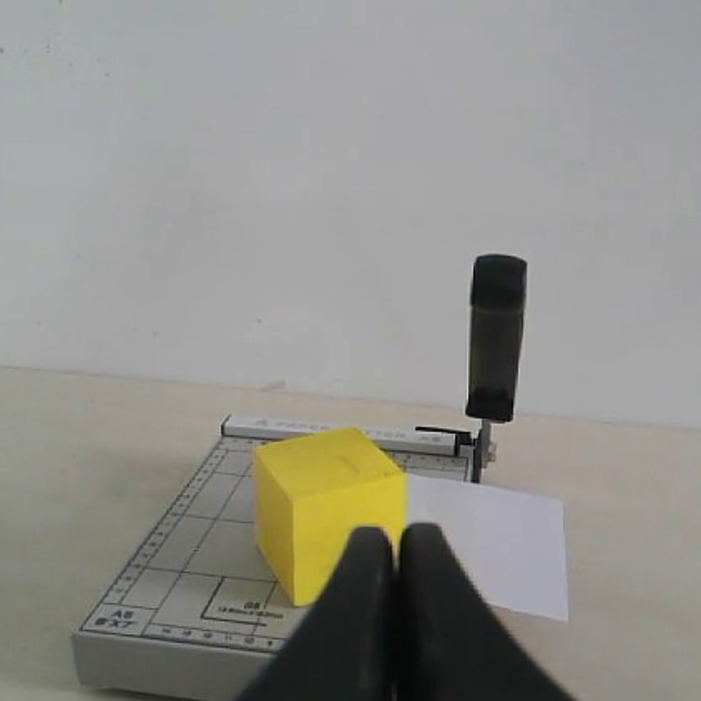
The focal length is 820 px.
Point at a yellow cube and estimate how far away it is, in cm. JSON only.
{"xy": [326, 482], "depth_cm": 40.1}
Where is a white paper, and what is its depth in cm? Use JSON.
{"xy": [504, 535], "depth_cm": 46.8}
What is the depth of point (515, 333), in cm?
28.6
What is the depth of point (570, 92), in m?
0.60
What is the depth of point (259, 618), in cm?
40.0
